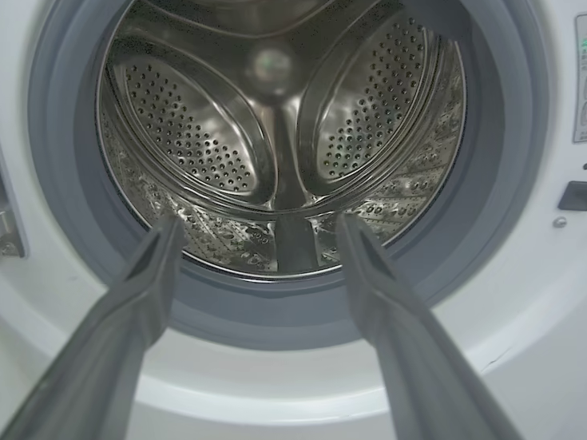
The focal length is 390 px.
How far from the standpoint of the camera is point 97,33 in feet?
0.71

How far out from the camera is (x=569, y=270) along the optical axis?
32.3 centimetres

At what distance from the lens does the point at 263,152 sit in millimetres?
679

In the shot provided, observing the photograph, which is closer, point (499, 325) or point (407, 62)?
point (499, 325)

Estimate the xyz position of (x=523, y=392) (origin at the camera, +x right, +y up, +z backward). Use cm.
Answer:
(21.3, -16.1, -38.2)

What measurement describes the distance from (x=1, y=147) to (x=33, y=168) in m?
0.02

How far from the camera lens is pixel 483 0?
215 mm

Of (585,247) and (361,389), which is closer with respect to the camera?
(585,247)

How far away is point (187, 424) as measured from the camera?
38.7 centimetres

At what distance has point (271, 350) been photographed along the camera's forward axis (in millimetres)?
367

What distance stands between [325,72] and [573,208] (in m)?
0.42

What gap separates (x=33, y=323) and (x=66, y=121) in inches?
7.41

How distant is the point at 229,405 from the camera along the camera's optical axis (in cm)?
39.1

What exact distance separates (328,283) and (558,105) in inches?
9.50

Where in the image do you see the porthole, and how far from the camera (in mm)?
(477, 167), 302 mm

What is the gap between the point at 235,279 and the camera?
0.40 m

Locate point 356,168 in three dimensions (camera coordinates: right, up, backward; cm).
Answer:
(11.2, 9.2, -72.0)

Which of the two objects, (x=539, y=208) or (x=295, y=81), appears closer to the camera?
(x=539, y=208)
